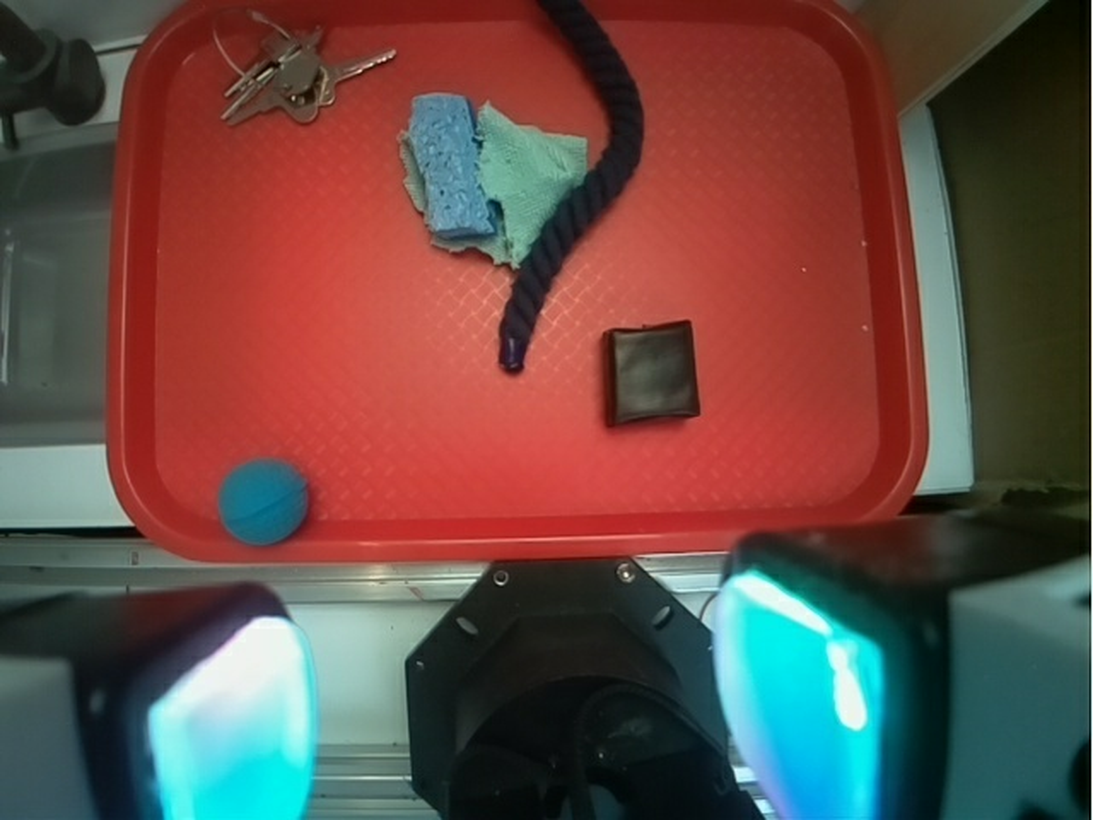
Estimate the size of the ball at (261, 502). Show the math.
True size ≈ 3.7 cm
Opposite edges: (219, 502), (308, 502)
Apparent size = 308 − 219 = 89 px
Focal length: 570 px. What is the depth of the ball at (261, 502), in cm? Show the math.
Distance from the camera = focal length × true size ÷ apparent size = 570 × 3.7 ÷ 89 = 23.7 cm
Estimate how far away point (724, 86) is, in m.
0.288
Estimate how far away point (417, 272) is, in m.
0.282
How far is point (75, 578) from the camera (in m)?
0.273
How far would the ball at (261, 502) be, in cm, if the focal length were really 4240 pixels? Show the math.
Distance from the camera = focal length × true size ÷ apparent size = 4240 × 3.7 ÷ 89 = 176.3 cm
